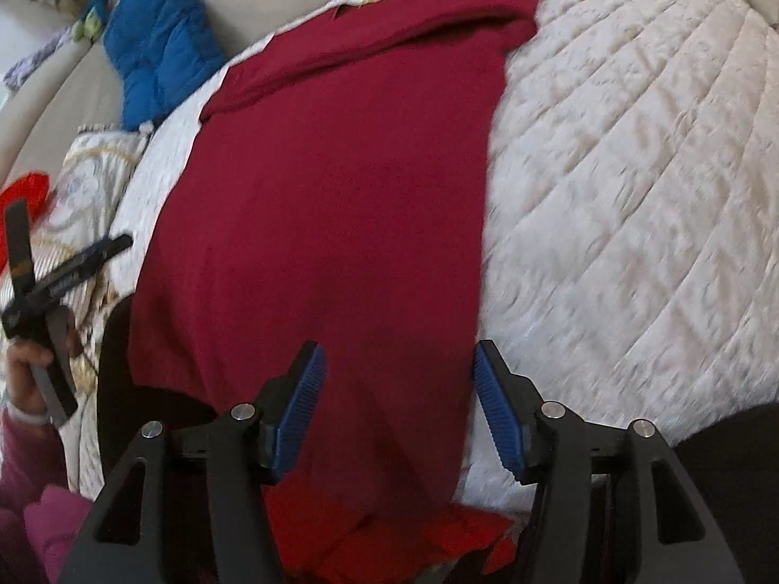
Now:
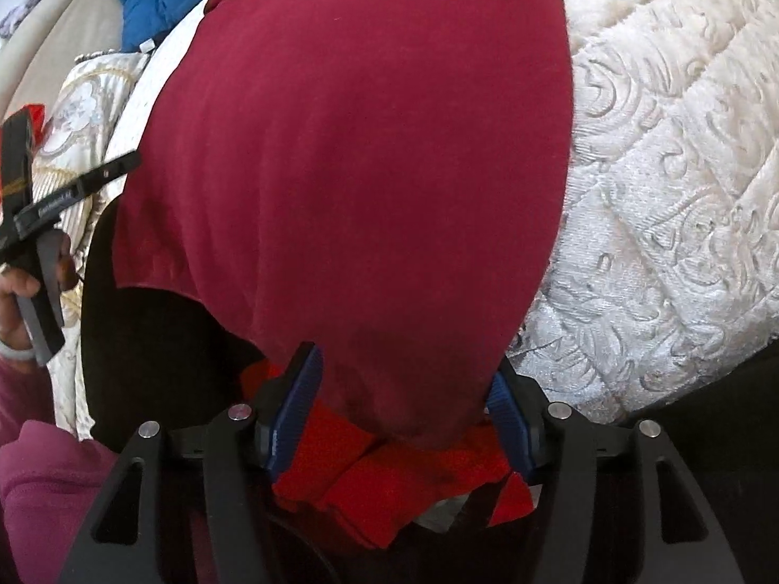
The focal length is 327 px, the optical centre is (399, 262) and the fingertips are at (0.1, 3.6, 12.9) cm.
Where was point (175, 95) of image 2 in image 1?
[177, 205]
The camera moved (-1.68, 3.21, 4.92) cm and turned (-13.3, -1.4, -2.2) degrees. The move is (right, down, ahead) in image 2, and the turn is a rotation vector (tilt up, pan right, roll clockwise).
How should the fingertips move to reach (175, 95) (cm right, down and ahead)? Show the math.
In image 1: (177, 205)
Lens distortion: too large to triangulate
Depth ≈ 19.0 cm
Right of the camera ≈ -18.0 cm
Down from the camera ≈ -13.4 cm
Offset = (right, down, depth) - fingertips = (-18.0, -13.4, 19.0) - (0.1, 3.6, 12.9) = (-18.1, -17.0, 6.1) cm
Between the fingers? no
